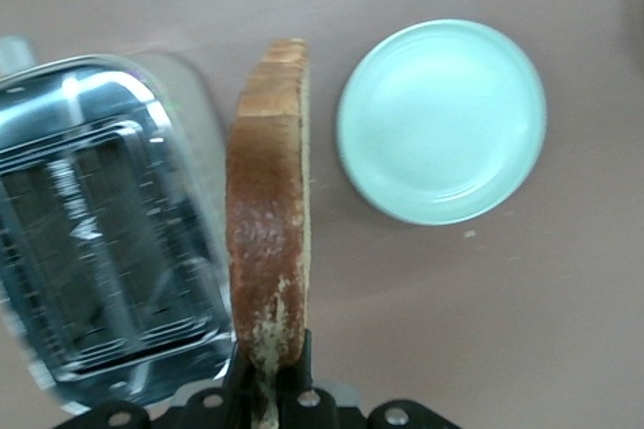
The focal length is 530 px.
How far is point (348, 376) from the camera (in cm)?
58.3
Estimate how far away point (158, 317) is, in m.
0.371
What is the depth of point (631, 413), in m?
0.606
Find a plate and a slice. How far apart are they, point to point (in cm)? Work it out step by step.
Plate: at (441, 110), depth ≈ 51.9 cm
Slice: at (267, 146), depth ≈ 12.1 cm
Gap in the image plane ≈ 15.0 cm
Depth gap = 51.9 − 12.1 = 39.8 cm
Total distance = √(gap in the image plane² + depth gap²) = √(15.0² + 39.8²) = 42.5 cm
